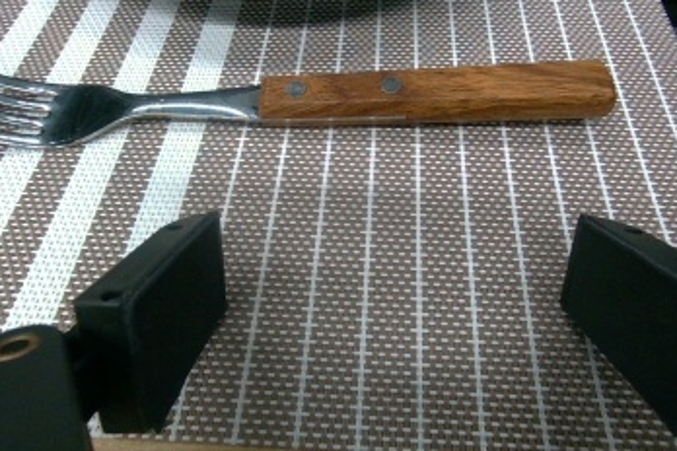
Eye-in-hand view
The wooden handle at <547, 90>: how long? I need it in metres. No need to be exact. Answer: Estimated 0.10 metres.
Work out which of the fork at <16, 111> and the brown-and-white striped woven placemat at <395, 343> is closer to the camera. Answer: The closer one is the brown-and-white striped woven placemat.
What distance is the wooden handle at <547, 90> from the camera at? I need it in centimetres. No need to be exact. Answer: Its depth is about 12 centimetres.
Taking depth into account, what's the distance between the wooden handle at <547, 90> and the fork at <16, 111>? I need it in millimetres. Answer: Best guess: 161 millimetres.
